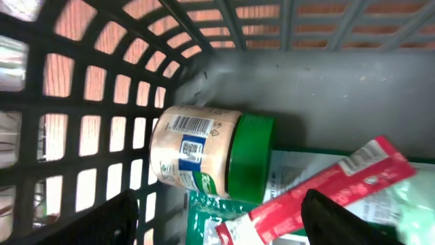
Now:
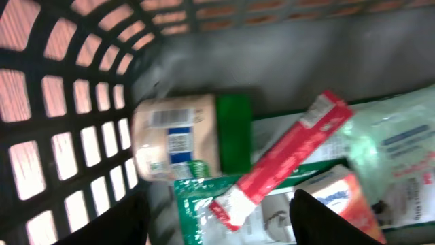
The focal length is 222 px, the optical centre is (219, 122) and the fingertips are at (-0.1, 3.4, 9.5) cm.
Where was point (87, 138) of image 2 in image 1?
[117, 126]
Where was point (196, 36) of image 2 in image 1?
[243, 53]
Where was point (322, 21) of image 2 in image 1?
[393, 54]
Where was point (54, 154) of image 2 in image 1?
[80, 132]
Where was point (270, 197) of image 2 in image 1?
[283, 241]
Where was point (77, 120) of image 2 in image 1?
[112, 108]
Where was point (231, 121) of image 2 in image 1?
[246, 143]
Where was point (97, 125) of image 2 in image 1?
[129, 117]
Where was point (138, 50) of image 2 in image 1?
[186, 59]
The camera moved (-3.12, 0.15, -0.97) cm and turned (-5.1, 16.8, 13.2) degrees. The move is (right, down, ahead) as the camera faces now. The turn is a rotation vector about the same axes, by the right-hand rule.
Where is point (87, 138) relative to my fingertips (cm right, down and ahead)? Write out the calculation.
Same point in image 1: (117, 126)
Lens distortion: small
Corrected for the turn = (117, 126) rotated by (5.1, -16.8, -13.2) degrees = (26, 142)
Disparity in x = 26 - 87 = -61 px
Pixels from centre = 26 - 219 = -193 px
Depth = (focal length * move right - pixels from centre * move ahead) / disparity = (222 * (-3.12) - (-193) * (-0.97)) / (-61) = (-692.64 - 187.21) / (-61) = -879.85 / (-61) = 14.4 cm
Right of the camera = (x - centre x) * depth / focal length = (87 - 219) * 14.4 / 222 = -8.6 cm
Down from the camera = (y - centre y) * depth / focal length = (138 - 122) * 14.4 / 222 = 1.0 cm
Offset = (right, down, depth) - fingertips = (-8.6, 1.0, 14.4) - (-0.1, 3.4, 9.5) = (-8.5, -2.4, 4.9) cm
Between the fingers? no
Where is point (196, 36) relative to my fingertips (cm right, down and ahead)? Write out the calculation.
Same point in image 1: (243, 53)
Lens distortion: small
Corrected for the turn = (243, 53) rotated by (5.1, -16.8, -13.2) degrees = (158, 33)
Disparity in x = 158 - 196 = -38 px
Pixels from centre = 158 - 219 = -61 px
Depth = (focal length * move right - pixels from centre * move ahead) / disparity = (222 * (-3.12) - (-61) * (-0.97)) / (-38) = (-692.64 - 59.17) / (-38) = -751.81 / (-38) = 19.8 cm
Right of the camera = (x - centre x) * depth / focal length = (196 - 219) * 19.8 / 222 = -2.1 cm
Down from the camera = (y - centre y) * depth / focal length = (36 - 122) * 19.8 / 222 = -7.7 cm
Offset = (right, down, depth) - fingertips = (-2.1, -7.7, 19.8) - (-0.1, 3.4, 9.5) = (-2.0, -11.1, 10.3) cm
Between the fingers? no
